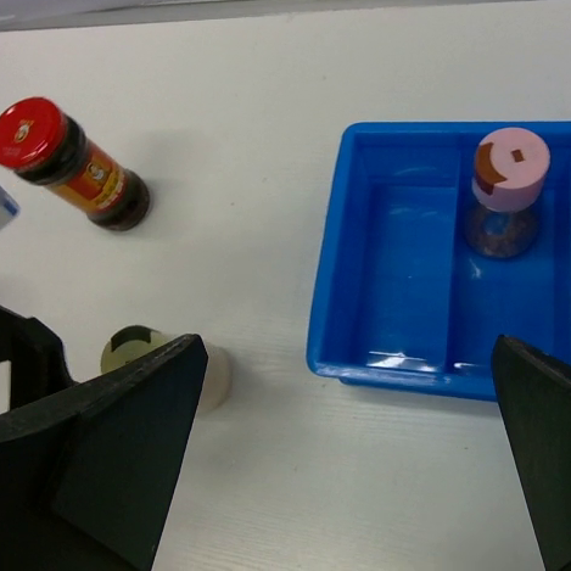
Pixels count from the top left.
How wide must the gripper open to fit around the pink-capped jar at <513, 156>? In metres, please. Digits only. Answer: 0.042
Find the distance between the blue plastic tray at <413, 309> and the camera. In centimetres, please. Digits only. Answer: 39.9
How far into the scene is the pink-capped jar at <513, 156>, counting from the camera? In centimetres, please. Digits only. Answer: 30.9
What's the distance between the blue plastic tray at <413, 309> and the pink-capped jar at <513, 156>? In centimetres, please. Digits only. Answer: 14.8
